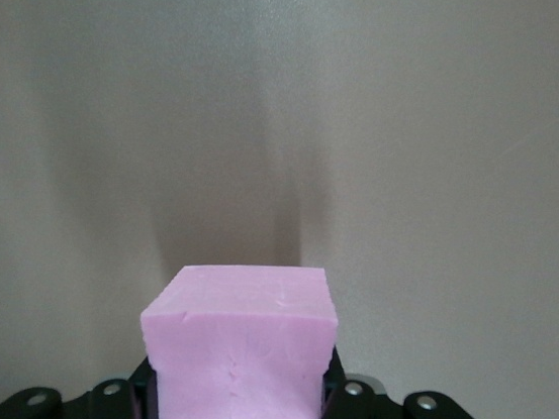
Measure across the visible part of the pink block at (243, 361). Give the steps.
Actual size ≈ 5.8 cm
Opposite edges: (150, 361), (329, 361)
Apparent size = 329 - 150 = 179 px
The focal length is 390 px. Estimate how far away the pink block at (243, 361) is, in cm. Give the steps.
Distance = focal length * actual size / apparent size = 390 * 5.8 / 179 = 12.6 cm
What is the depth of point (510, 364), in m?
0.22
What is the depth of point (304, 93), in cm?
20.5
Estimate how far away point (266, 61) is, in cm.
20.3
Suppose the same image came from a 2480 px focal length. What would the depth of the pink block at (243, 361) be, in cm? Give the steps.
Distance = focal length * actual size / apparent size = 2480 * 5.8 / 179 = 80.4 cm
